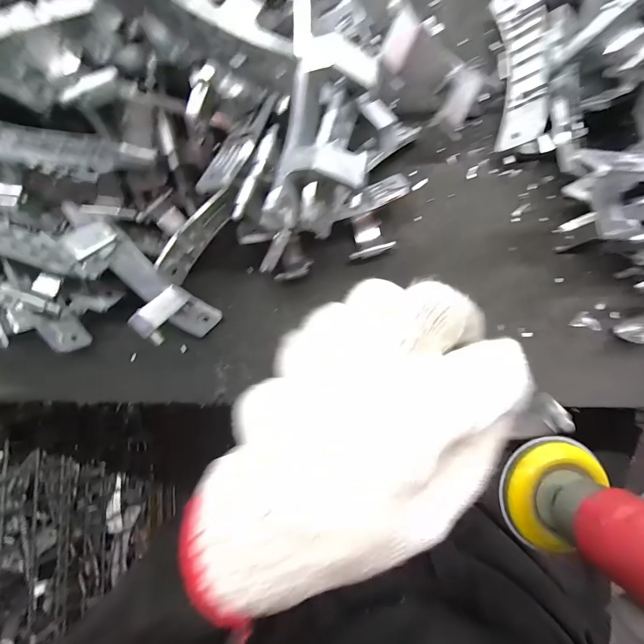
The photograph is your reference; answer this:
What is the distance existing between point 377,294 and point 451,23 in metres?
0.355

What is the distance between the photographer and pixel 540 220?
11.30 inches

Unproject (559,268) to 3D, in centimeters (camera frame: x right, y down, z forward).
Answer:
(20.9, -4.7, 28.2)

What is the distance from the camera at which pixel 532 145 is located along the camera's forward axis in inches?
11.30

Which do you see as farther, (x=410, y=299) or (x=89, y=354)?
(x=89, y=354)

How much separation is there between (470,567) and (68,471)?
2.180 ft

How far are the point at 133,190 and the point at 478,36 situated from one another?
14.12 inches

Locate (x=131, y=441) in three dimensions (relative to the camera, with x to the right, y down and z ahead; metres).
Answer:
(-0.455, 0.285, 0.765)

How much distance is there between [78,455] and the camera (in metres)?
0.608

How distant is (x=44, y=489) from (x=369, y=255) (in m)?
0.669

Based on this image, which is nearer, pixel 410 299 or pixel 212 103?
pixel 410 299

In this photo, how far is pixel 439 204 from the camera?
30.1 centimetres

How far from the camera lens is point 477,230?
294 mm

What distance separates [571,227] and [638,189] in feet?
0.218

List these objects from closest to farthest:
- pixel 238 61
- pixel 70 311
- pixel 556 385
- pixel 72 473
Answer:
pixel 238 61, pixel 556 385, pixel 70 311, pixel 72 473

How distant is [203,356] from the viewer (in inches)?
12.08

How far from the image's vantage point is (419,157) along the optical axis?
31.2 cm

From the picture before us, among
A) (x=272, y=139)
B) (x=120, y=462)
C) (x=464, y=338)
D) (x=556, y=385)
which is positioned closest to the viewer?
(x=464, y=338)

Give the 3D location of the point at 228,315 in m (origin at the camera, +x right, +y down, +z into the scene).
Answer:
(-0.090, -0.006, 0.310)

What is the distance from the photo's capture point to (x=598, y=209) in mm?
240

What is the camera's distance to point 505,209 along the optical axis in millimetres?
294

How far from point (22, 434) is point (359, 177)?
62.7cm

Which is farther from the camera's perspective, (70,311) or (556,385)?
(70,311)
